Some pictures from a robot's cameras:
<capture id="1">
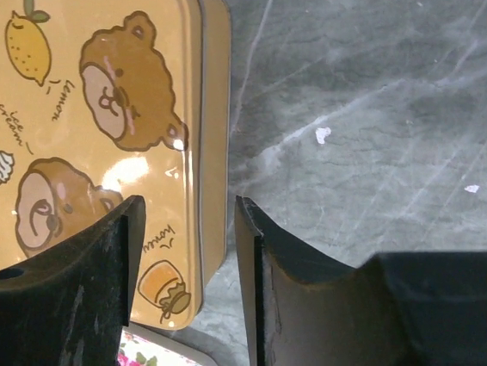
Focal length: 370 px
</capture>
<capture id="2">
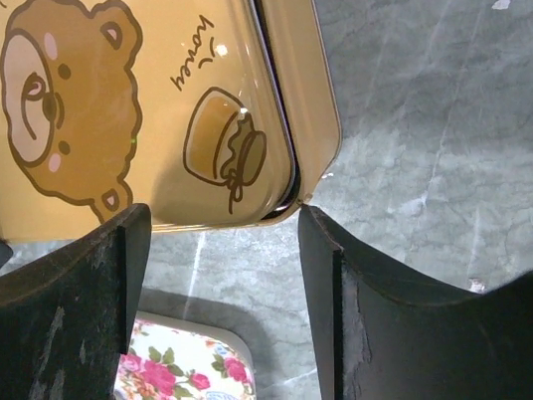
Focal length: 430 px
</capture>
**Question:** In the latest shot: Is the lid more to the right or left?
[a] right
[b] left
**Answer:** [b] left

